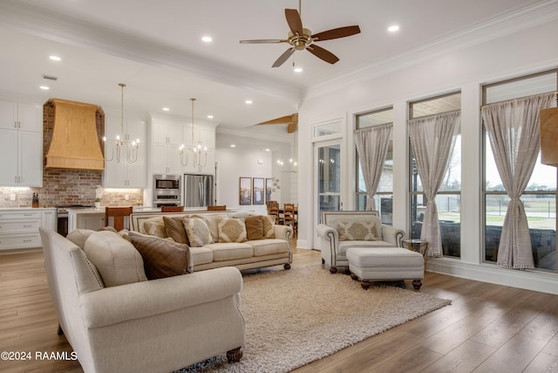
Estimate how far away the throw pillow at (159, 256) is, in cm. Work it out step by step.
Opposite edges: (127, 235), (192, 271)
True span ≈ 45.8 cm
Span in pixels = √((192 - 127)² + (271 - 235)²) = 74 px
Focal length ≈ 320 px
Depth = focal length × true span / span in pixels = 320 × 45.8 / 74 = 198.1 cm
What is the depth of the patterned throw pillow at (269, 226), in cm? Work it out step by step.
Opposite edges: (267, 215), (269, 238)
True span ≈ 36.6 cm
Span in pixels = √((269 - 267)² + (238 - 215)²) = 23 px
Depth = focal length × true span / span in pixels = 320 × 36.6 / 23 = 509.2 cm
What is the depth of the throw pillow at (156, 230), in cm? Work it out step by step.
Opposite edges: (142, 227), (165, 230)
True span ≈ 28.8 cm
Span in pixels = √((165 - 142)² + (230 - 227)²) = 23 px
Depth = focal length × true span / span in pixels = 320 × 28.8 / 23 = 400.7 cm
